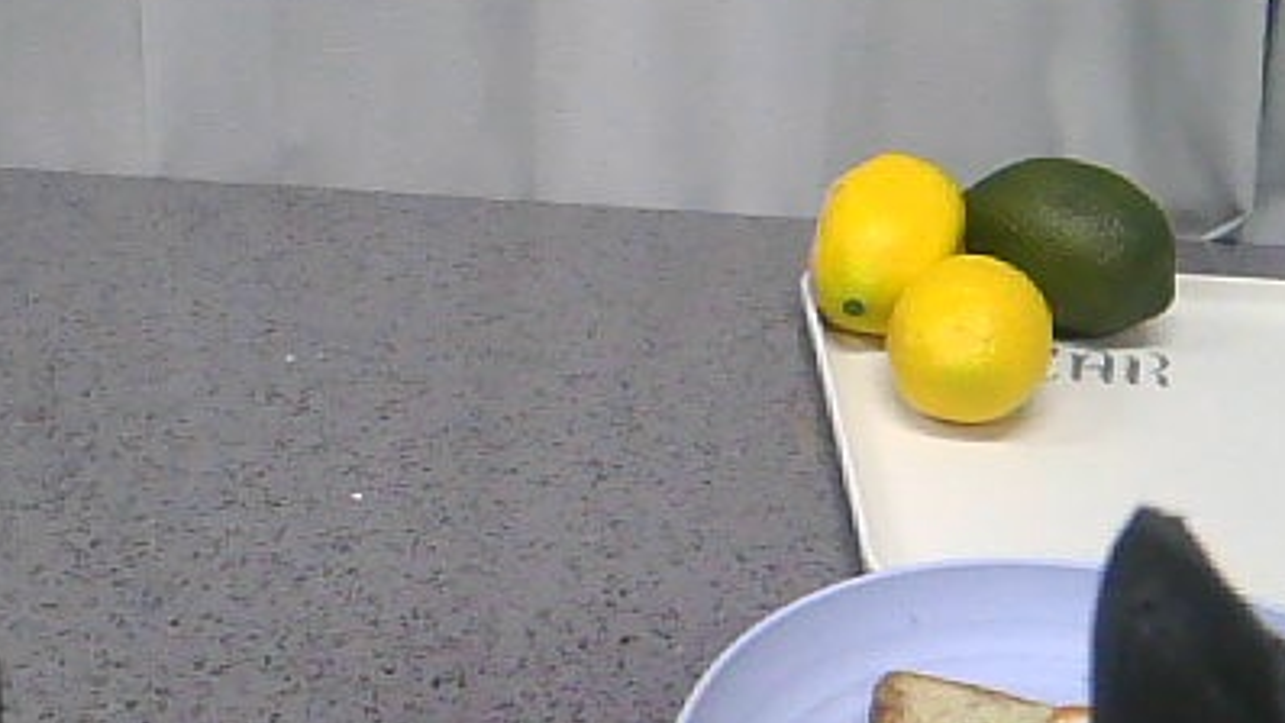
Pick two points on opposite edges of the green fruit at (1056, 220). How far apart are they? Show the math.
True span ≈ 8.3 cm
Endpoints: (1002, 168), (1154, 314)
Span in pixels = √((1154 - 1002)² + (314 - 168)²) = 211 px
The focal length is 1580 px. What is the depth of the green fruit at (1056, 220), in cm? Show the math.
Depth = focal length × true span / span in pixels = 1580 × 8.3 / 211 = 62.2 cm
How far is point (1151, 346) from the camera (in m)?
0.657
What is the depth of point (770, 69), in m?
0.743
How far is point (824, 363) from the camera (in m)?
0.594
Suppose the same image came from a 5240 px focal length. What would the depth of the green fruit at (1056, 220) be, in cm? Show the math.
Depth = focal length × true span / span in pixels = 5240 × 8.3 / 211 = 206.1 cm
